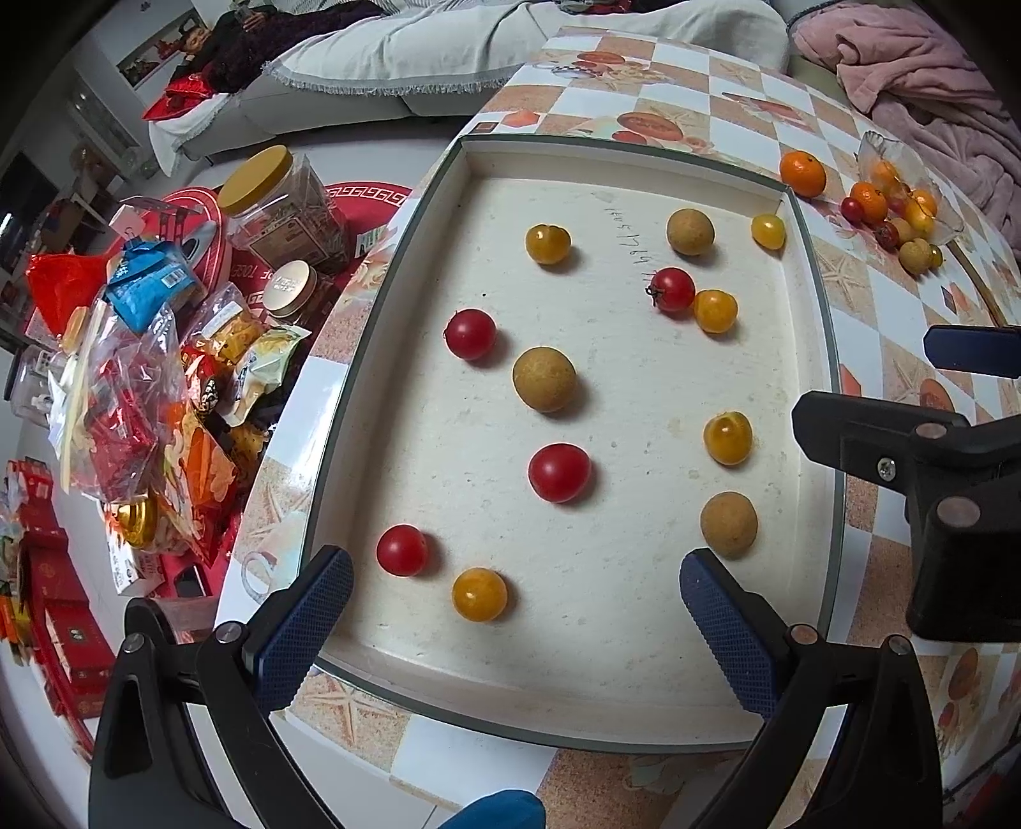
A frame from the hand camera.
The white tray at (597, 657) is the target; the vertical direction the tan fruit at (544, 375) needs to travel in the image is down.
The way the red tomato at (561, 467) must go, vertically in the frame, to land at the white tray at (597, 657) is down.
